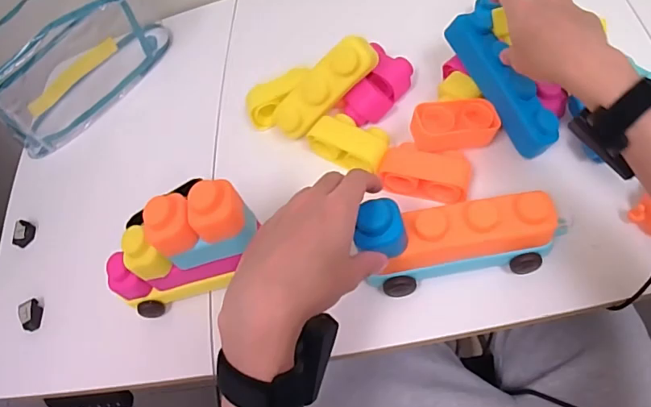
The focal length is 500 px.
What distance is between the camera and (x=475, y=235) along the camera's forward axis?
408 mm

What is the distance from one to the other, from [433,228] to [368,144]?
0.138 m

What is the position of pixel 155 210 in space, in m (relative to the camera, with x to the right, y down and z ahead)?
(-0.149, 0.003, 0.412)

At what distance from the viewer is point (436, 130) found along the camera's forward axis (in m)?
0.485

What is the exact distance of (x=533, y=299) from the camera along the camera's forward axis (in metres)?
0.425

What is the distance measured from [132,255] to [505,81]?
0.411m

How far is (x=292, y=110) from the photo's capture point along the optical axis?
54.0 cm

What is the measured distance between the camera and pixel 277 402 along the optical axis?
0.304m

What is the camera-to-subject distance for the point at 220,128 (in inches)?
24.70

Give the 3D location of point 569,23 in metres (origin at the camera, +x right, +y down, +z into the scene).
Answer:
(0.178, -0.146, 0.332)

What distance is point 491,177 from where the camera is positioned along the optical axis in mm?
502

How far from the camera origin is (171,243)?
42.0 cm

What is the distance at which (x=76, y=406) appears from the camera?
0.536 metres

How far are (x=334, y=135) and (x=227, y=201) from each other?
16.6cm

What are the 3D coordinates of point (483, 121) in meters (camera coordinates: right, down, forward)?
(0.164, -0.090, 0.501)

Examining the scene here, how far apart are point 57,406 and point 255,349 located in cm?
44.5
